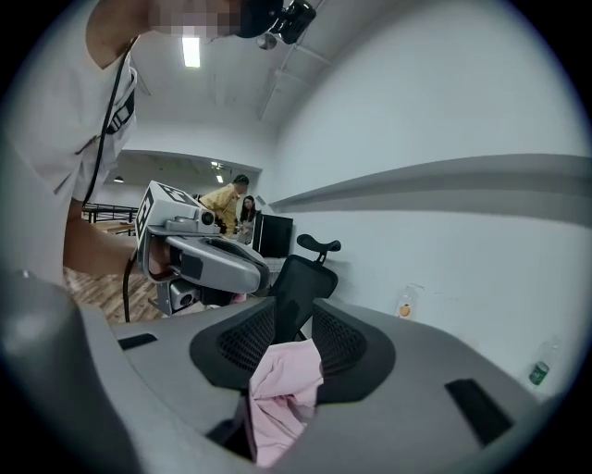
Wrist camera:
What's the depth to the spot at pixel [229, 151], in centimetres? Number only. 211
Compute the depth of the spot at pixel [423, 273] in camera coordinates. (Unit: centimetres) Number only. 48
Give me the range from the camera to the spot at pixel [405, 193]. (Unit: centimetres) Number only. 58
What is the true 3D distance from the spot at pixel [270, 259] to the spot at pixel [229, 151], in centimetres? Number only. 201
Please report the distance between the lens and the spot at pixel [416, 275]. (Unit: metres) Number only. 0.51
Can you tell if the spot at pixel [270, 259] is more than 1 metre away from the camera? yes
